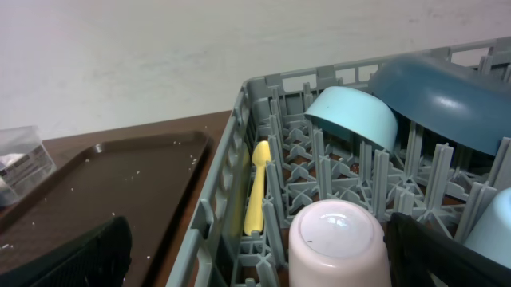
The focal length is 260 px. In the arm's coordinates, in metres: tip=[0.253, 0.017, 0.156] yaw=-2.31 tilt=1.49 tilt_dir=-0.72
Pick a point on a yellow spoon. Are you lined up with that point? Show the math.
Yellow spoon: pixel (254, 218)
Spot straight below the gripper: below the picture
Offset right in the picture ≈ -0.032 m
Offset up in the picture ≈ 0.156 m
Picture right, in the arm's axes = (cos(yaw), sin(yaw)) = (cos(-2.31), sin(-2.31)) = (-0.674, -0.739)
Picture up, in the arm's axes = (-sin(yaw), cos(yaw)) = (0.739, -0.674)
Move = offset right * picture right + offset up * picture up = -0.032 * (-0.674, -0.739) + 0.156 * (0.739, -0.674) = (0.137, -0.081) m
Target = tip + move = (0.253, 0.017) + (0.137, -0.081) = (0.390, -0.064) m
Distance to move = sqrt(0.137^2 + (-0.081)^2) = 0.159 m
Lined up (within 0.02 m)? 0.159 >= 0.02, so no
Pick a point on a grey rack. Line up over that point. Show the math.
Grey rack: pixel (300, 174)
Spot straight below the gripper: below the picture
Offset right in the picture ≈ 0.033 m
Offset up in the picture ≈ 0.219 m
Picture right, in the arm's axes = (cos(yaw), sin(yaw)) = (cos(-2.31), sin(-2.31)) = (-0.674, -0.739)
Picture up, in the arm's axes = (-sin(yaw), cos(yaw)) = (0.739, -0.674)
Move = offset right * picture right + offset up * picture up = 0.033 * (-0.674, -0.739) + 0.219 * (0.739, -0.674) = (0.140, -0.172) m
Target = tip + move = (0.253, 0.017) + (0.140, -0.172) = (0.393, -0.155) m
Distance to move = sqrt(0.140^2 + (-0.172)^2) = 0.222 m
Lined up before the move (within 0.02 m)? 0.222 >= 0.02, so no
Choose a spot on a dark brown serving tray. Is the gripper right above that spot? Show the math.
Dark brown serving tray: pixel (126, 178)
Spot straight below the gripper: below the picture
Offset right in the picture ≈ -0.260 m
Offset up in the picture ≈ 0.294 m
Picture right, in the arm's axes = (cos(yaw), sin(yaw)) = (cos(-2.31), sin(-2.31)) = (-0.674, -0.739)
Picture up, in the arm's axes = (-sin(yaw), cos(yaw)) = (0.739, -0.674)
Move = offset right * picture right + offset up * picture up = -0.260 * (-0.674, -0.739) + 0.294 * (0.739, -0.674) = (0.393, -0.006) m
Target = tip + move = (0.253, 0.017) + (0.393, -0.006) = (0.646, 0.011) m
Distance to move = sqrt(0.393^2 + (-0.006)^2) = 0.393 m
Lined up (within 0.02 m)? 0.393 >= 0.02, so no
